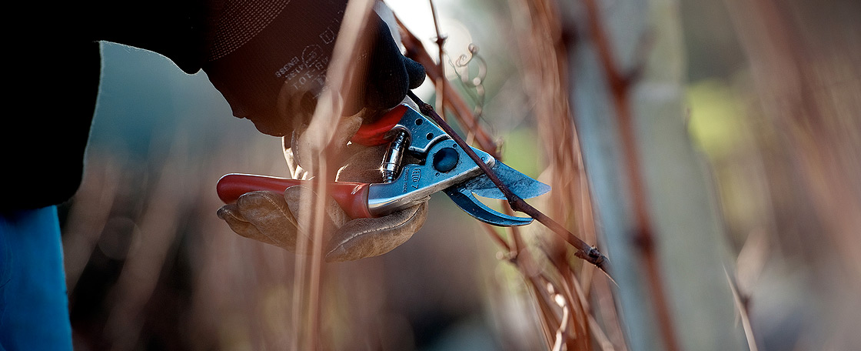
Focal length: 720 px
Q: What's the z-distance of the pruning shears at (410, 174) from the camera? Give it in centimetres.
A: 49.2 centimetres
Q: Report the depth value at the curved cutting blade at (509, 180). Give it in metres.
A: 0.472 metres
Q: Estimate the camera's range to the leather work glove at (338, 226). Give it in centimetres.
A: 47.9 centimetres
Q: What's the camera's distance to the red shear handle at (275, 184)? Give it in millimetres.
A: 491 millimetres
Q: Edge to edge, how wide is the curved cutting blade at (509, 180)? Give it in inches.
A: 0.9 inches
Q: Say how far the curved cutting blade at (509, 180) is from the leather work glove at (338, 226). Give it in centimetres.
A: 11.7 centimetres
